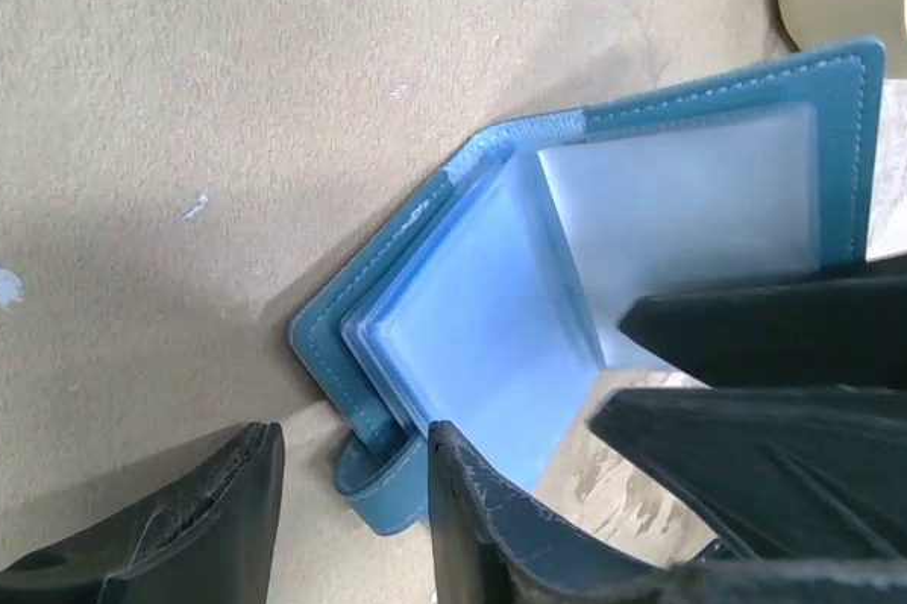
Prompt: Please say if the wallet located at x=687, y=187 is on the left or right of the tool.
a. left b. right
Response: b

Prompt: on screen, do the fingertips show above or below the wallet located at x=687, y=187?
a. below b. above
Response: a

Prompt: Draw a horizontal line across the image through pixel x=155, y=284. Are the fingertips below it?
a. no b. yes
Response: b

